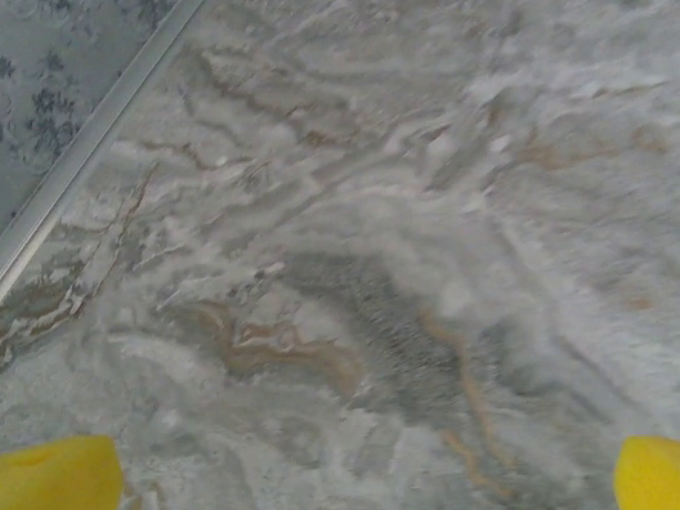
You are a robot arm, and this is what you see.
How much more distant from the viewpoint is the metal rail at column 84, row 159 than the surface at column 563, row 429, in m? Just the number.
0.082

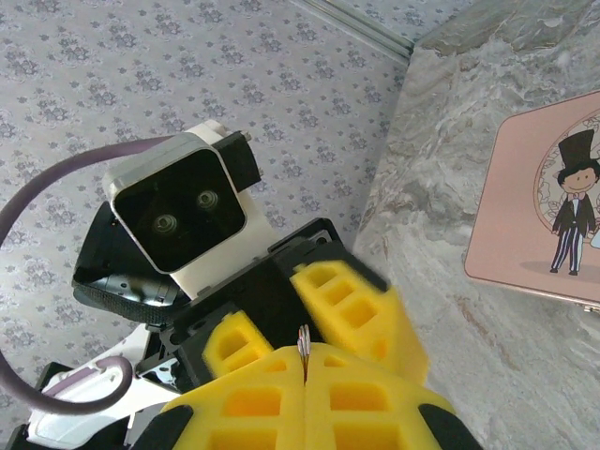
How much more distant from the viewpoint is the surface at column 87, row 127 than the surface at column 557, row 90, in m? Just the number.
0.222

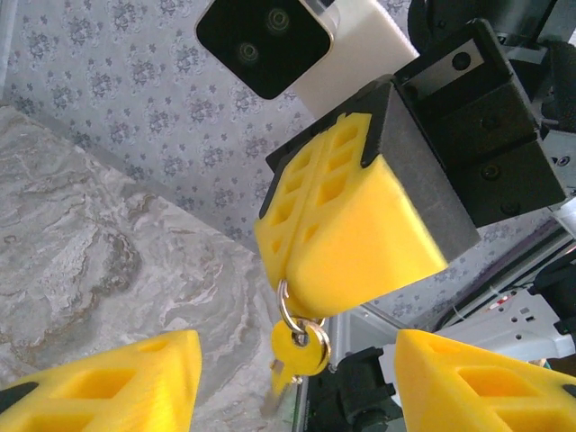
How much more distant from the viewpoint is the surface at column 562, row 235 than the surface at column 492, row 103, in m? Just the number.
0.520

